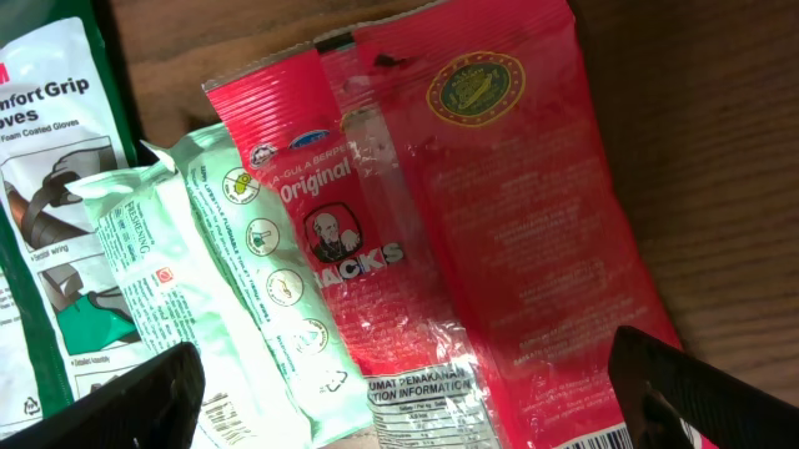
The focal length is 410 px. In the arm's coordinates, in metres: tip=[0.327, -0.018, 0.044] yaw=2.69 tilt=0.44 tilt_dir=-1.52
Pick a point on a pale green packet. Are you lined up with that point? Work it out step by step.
Pale green packet: pixel (187, 309)
Going straight down, the gripper lands at: (415, 336)
Gap right in the image ≈ -0.084 m
Gap up in the image ≈ 0.001 m
Image right, in the arm's axes = (cos(yaw), sin(yaw)) = (cos(2.69), sin(2.69)) = (-0.900, 0.436)
Image up, in the arm's axes = (-sin(yaw), cos(yaw)) = (-0.436, -0.900)
Move = gap right × image right + gap up × image up = -0.084 × (-0.900, 0.436) + 0.001 × (-0.436, -0.900) = (0.075, -0.038) m
Goal = tip + move = (0.327, -0.018) + (0.075, -0.038) = (0.402, -0.056) m
Distance to move = √(0.075² + (-0.038)²) = 0.084 m
Lined up (within 0.02 m)? 0.084 ≥ 0.02, so no
